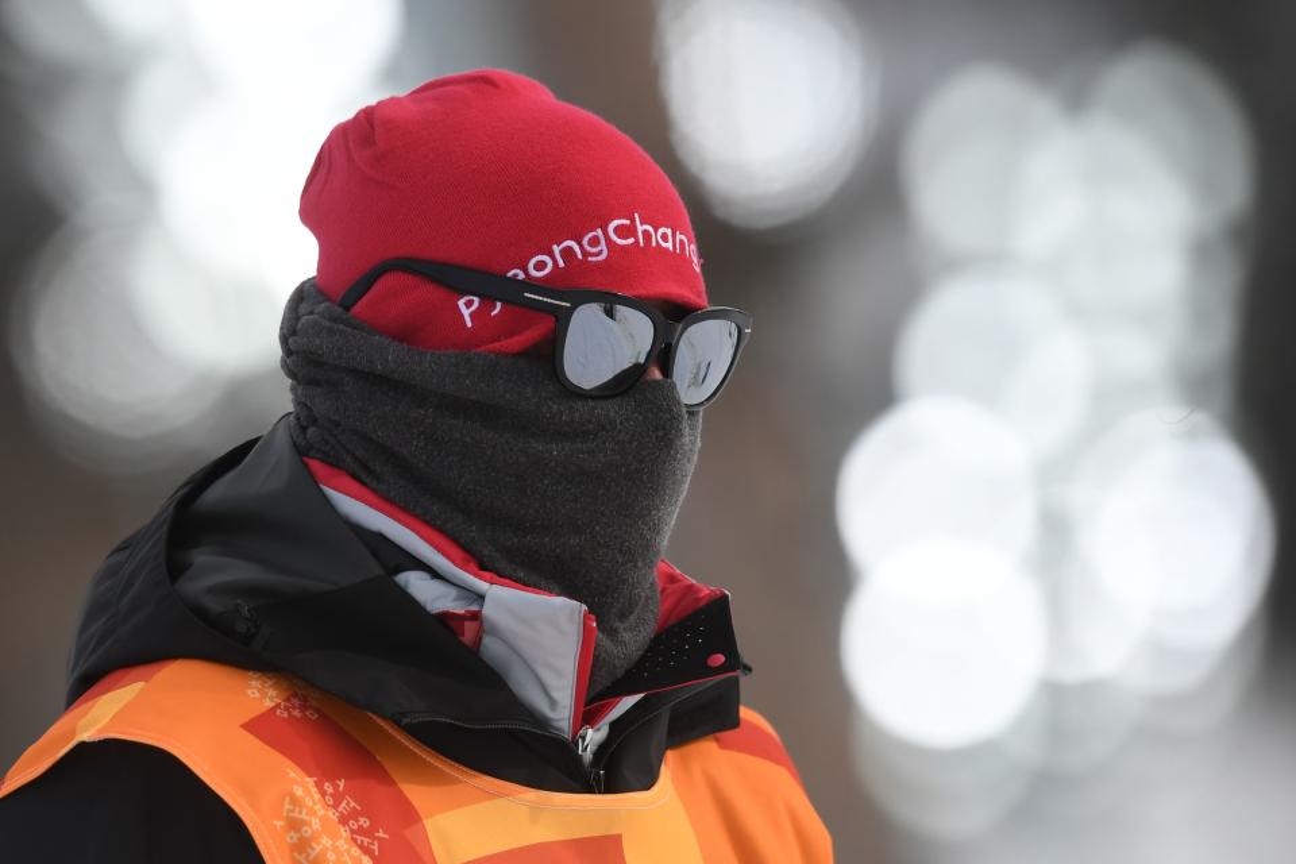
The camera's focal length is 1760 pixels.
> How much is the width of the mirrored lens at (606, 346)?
5.2 cm.
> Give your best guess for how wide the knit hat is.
20.9 cm.
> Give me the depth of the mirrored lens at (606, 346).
93.8 cm.
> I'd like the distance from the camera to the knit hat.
93.9 cm.
